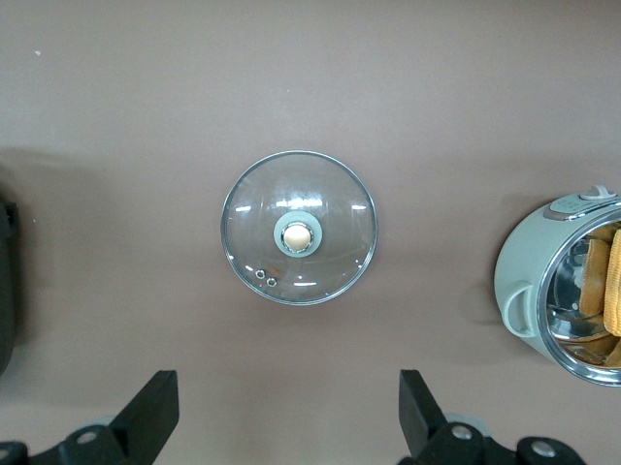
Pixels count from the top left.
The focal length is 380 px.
### Let me know the depth of point (530, 212). Answer in a sentence.
In this image, the depth of point (530, 212) is roughly 577 mm.

### How far does point (399, 129) lie from the point of view of this shot? Answer in a sentence.
The distance between the camera and point (399, 129) comes out to 555 mm.

### dist point (292, 95) to point (556, 32)? Answer in a sentence.
The distance of point (292, 95) from point (556, 32) is about 388 mm.

### Point (203, 79) — depth? Answer in a sentence.
The camera sees point (203, 79) at a depth of 543 mm.

